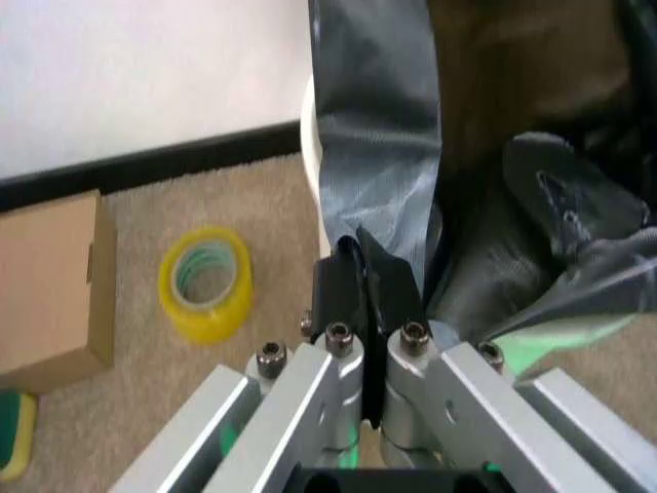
The estimated depth of the tape roll at (205,282) from the camera is 484 mm.
The range from the camera to the spot at (166,309) is 423 mm.
From the lens, the spot at (224,419) is about 71 mm away.
The depth of the spot at (62,446) is 380 mm.
The spot at (67,207) appears at a camera distance of 463 mm.
